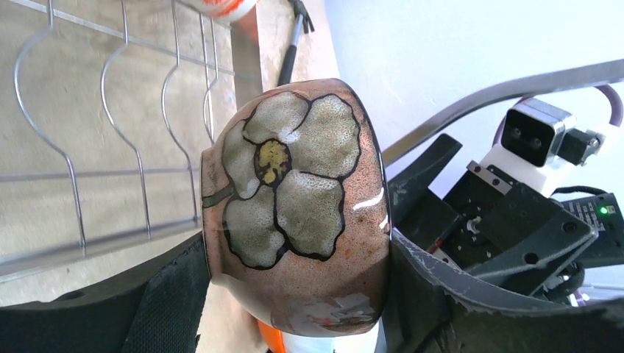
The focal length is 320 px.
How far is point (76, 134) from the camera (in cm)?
20.4
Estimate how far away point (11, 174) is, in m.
0.174
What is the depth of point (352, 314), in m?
0.116
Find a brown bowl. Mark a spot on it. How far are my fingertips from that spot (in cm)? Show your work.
Where the fingertips would meet: at (300, 233), depth ≈ 14.8 cm
Brown bowl: at (295, 194), depth ≈ 10.9 cm
Ahead = object depth - fingertip depth = 10.9 - 14.8 = -3.9 cm
Right of the fingertips ≈ 0.0 cm
Down from the fingertips ≈ -2.0 cm
Distance = √(ahead² + right² + down²) = √((-3.9)² + 0.0² + (-2.0)²) = 4.4 cm
